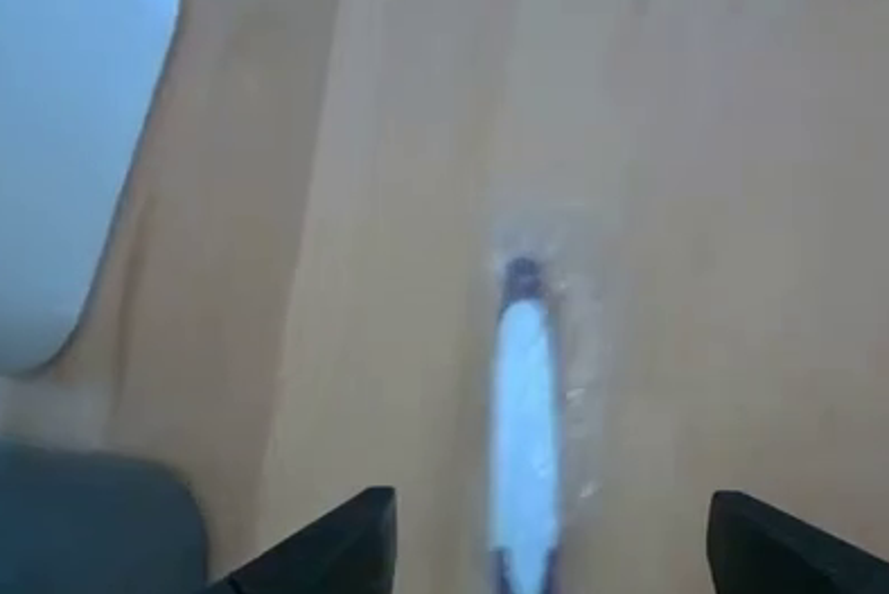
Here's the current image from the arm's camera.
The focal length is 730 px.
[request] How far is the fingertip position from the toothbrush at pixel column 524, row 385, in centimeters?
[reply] 5
